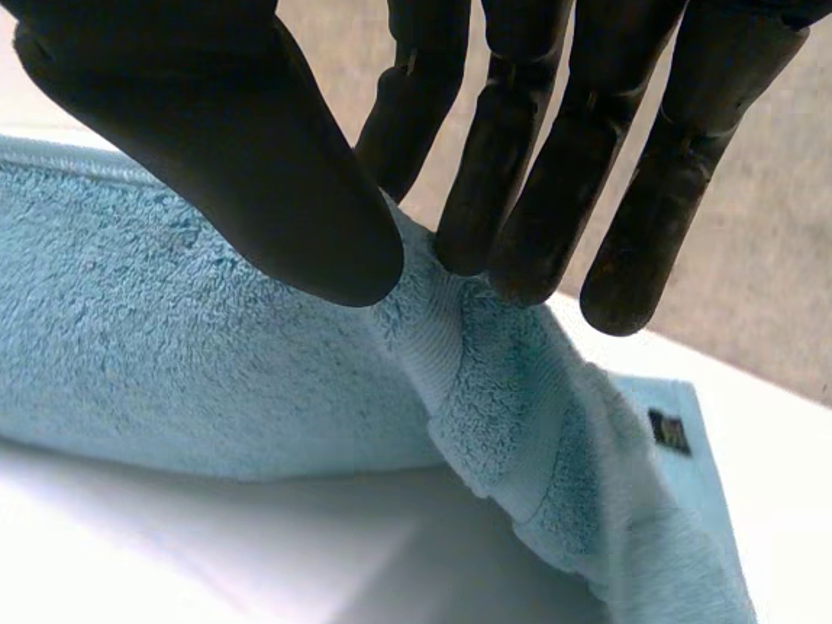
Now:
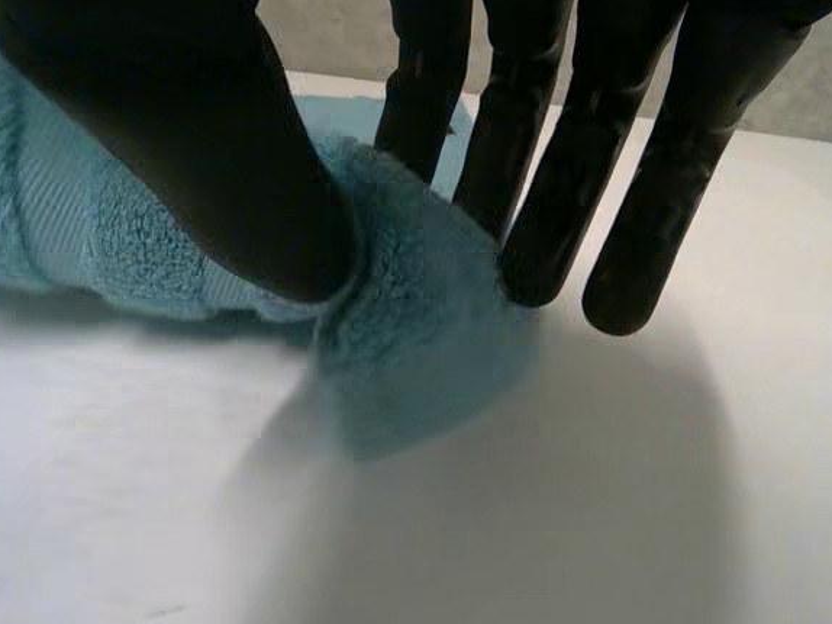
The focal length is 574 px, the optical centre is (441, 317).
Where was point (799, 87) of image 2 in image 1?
out of view
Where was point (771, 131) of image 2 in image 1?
out of view
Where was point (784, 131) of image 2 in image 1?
out of view
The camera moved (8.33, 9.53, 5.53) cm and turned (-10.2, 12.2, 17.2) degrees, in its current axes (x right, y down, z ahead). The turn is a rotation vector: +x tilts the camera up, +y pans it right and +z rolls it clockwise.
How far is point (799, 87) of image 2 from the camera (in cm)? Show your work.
Same point in image 1: out of view, so can't triangulate
Depth ≈ 55.3 cm
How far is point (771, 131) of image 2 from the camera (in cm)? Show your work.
Same point in image 1: out of view, so can't triangulate
Depth ≈ 57.5 cm
